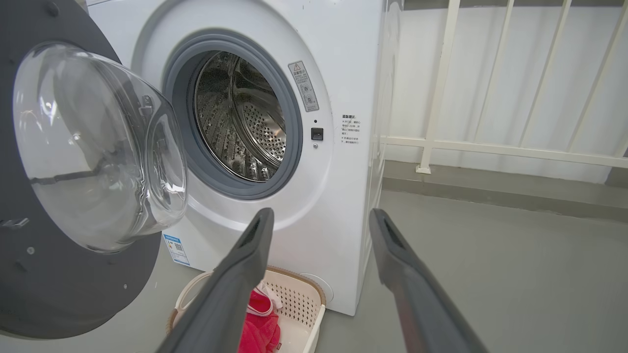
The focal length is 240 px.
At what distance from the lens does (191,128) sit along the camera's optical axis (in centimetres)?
57.4

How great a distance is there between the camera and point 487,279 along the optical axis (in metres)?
0.680

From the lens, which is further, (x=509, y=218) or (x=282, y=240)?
(x=509, y=218)

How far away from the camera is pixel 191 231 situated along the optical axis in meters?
0.648

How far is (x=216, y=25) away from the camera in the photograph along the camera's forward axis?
1.329 feet

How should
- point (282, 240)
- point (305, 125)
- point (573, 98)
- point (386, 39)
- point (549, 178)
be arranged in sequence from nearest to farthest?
point (386, 39)
point (305, 125)
point (282, 240)
point (573, 98)
point (549, 178)

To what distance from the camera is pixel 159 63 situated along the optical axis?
0.476 meters

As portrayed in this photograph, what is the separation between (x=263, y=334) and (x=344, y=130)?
423 millimetres

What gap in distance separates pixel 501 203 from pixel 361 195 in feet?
3.180

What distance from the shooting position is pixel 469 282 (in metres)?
0.672

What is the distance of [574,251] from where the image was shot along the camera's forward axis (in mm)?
753

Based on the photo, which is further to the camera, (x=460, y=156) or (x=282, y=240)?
(x=460, y=156)

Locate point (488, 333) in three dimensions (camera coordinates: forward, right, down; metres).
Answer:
(0.535, 0.408, 0.364)

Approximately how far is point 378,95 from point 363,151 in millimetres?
89

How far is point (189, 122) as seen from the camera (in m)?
0.563

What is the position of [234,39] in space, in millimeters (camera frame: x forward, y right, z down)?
(403, -130, -229)

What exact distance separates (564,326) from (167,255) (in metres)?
1.130
